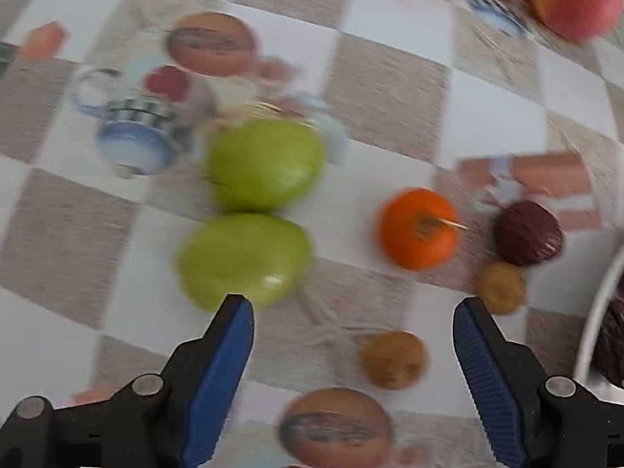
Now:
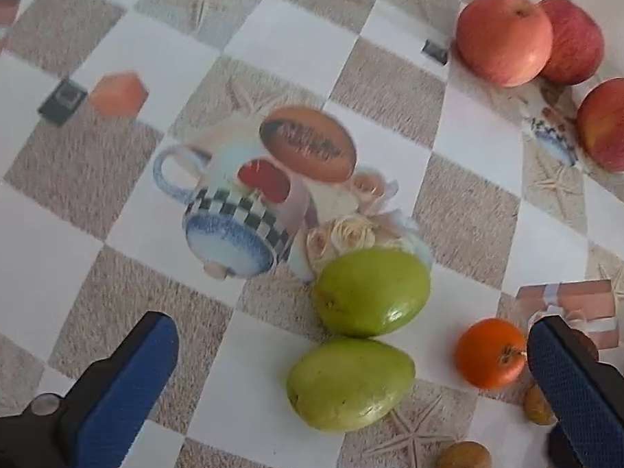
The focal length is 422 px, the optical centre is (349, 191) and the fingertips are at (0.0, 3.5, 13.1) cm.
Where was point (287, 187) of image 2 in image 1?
[188, 86]
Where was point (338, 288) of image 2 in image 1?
[215, 162]
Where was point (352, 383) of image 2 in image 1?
[226, 255]
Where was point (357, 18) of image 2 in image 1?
out of view
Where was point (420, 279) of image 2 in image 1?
[306, 145]
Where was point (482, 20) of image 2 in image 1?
out of view
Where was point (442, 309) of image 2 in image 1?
[362, 186]
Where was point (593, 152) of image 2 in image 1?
[548, 22]
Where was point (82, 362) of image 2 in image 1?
[15, 273]
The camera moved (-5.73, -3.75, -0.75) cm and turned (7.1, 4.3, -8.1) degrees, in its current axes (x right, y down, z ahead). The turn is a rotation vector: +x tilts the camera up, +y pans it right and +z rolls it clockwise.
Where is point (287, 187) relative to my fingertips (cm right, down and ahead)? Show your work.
Same point in image 1: (188, 86)
Lens distortion: too large to triangulate
Depth ≈ 19.9 cm
Right of the camera = (x − centre x) × depth ÷ focal length = (287 − 349) × 19.9 ÷ 422 = -2.9 cm
Down from the camera = (y − centre y) × depth ÷ focal length = (187 − 191) × 19.9 ÷ 422 = -0.2 cm
From the fingertips = (right, down, depth) − fingertips = (-2.9, -0.2, 19.9) − (0.0, 3.5, 13.1) = (-2.9, -3.7, 6.8) cm
Would the fingertips close on that exact spot? no
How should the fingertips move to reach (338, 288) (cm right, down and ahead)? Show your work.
Same point in image 1: (215, 162)
Lens distortion: small
Without the rotation = (215, 162) rotated by (-7.1, -4.3, 8.1) degrees = (182, 193)
Disparity in x = 182 − 338 = -156 px
Pixels from centre = 182 − 349 = -167 px
Depth = (focal length × move right − pixels from centre × move ahead) ÷ disparity = (422 × (-5.73) − (-167) × (-0.75)) ÷ (-156) = (-2418.06 − 125.25) ÷ (-156) = -2543.31 ÷ (-156) = 16.3 cm
Right of the camera = (x − centre x) × depth ÷ focal length = (338 − 349) × 16.3 ÷ 422 = -0.4 cm
Down from the camera = (y − centre y) × depth ÷ focal length = (288 − 191) × 16.3 ÷ 422 = 3.7 cm
From the fingertips = (right, down, depth) − fingertips = (-0.4, 3.7, 16.3) − (0.0, 3.5, 13.1) = (-0.4, 0.2, 3.2) cm
Would the fingertips close on that exact spot? no
